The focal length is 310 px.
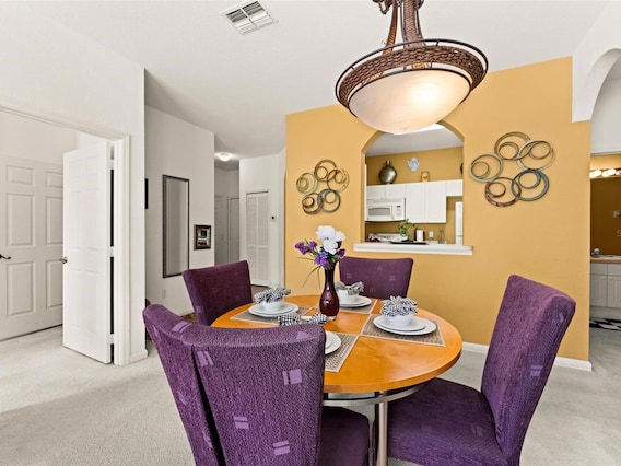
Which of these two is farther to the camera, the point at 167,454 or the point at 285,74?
the point at 285,74

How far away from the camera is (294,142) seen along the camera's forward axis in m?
3.86

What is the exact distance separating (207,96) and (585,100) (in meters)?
3.57

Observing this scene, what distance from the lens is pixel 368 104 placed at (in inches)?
55.7

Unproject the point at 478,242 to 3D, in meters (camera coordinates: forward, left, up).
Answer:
(2.96, -1.61, -0.09)

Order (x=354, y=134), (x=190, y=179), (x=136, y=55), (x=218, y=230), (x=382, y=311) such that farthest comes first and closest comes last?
(x=218, y=230) > (x=190, y=179) > (x=354, y=134) > (x=136, y=55) > (x=382, y=311)

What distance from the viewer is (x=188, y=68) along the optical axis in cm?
285

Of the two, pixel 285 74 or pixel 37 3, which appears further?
pixel 285 74

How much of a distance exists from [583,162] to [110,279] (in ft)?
13.8

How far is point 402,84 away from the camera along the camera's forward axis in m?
1.27

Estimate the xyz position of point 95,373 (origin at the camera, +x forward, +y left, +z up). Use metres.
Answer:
(2.48, 1.76, -1.15)

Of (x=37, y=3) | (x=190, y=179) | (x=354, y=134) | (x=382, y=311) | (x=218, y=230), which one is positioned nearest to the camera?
(x=382, y=311)

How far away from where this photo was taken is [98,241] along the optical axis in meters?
2.71

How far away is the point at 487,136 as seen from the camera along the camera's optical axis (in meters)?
2.92

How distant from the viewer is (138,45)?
8.17ft

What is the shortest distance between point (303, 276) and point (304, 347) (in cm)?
316

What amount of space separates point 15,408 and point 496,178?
13.5ft

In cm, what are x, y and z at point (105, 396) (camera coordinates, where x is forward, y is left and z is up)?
(214, 145, -116)

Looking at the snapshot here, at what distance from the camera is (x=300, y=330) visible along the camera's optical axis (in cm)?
65

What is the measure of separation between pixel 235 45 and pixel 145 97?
1.62 m

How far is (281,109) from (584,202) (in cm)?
319

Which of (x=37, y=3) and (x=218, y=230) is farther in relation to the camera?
(x=218, y=230)

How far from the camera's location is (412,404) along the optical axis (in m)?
1.26
